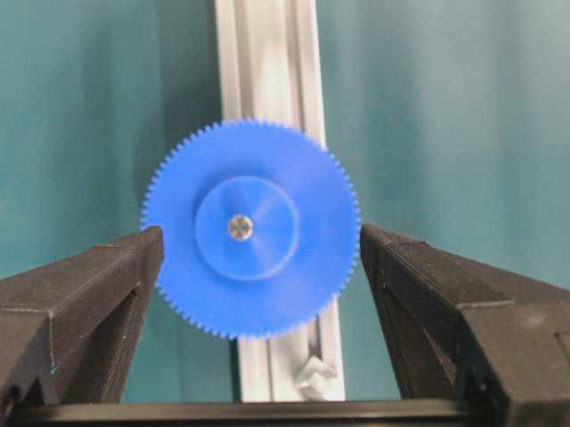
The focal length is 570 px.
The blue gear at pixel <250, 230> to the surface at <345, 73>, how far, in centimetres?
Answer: Roughly 13.8 centimetres.
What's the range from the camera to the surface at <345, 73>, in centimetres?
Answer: Looks like 36.8 centimetres.
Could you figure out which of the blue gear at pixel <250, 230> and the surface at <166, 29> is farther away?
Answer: The surface at <166, 29>, by depth.
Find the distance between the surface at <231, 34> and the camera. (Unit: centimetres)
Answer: I'd say 35.5 centimetres.
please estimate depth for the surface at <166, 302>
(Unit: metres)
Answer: I'd say 0.373 metres.
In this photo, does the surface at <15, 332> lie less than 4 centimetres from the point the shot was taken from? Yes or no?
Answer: no
